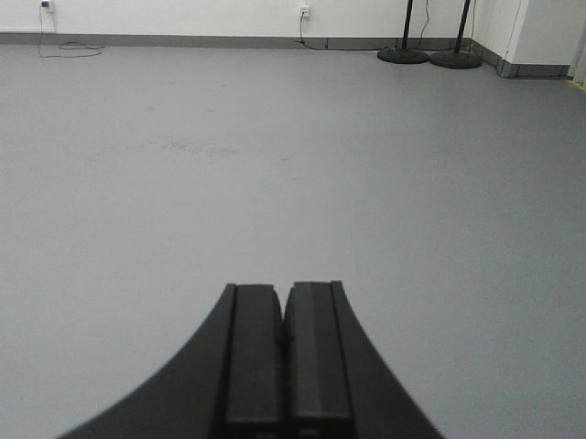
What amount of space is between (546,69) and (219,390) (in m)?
3.614

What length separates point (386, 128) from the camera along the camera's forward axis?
2.368 meters

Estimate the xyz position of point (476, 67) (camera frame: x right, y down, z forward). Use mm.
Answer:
(1393, -959, 3318)

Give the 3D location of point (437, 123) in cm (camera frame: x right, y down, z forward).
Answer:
(81.7, -40.8, 243.8)

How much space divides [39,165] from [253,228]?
1.060 meters

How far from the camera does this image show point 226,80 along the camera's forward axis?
3017mm

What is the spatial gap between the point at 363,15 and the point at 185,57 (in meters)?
1.433

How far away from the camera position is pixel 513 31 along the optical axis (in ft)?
10.008

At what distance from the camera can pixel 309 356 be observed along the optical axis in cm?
11.0

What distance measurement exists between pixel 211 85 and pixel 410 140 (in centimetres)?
136.1

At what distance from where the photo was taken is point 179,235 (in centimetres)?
155.7

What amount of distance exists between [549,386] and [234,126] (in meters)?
1.769

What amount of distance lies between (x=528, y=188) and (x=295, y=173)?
951mm

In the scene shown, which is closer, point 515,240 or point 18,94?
point 515,240

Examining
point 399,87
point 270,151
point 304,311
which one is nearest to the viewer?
point 304,311

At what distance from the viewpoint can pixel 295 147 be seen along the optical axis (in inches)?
84.97

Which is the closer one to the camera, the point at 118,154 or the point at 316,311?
the point at 316,311

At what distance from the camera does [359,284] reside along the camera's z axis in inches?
53.63

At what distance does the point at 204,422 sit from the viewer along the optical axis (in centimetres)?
8.7

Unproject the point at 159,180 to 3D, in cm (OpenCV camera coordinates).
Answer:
(-51.8, -7.6, 188.3)

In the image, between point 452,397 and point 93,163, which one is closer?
point 452,397

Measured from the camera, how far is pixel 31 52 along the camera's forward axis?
11.513ft

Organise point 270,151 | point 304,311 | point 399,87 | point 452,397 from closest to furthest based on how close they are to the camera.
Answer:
point 304,311 < point 452,397 < point 270,151 < point 399,87
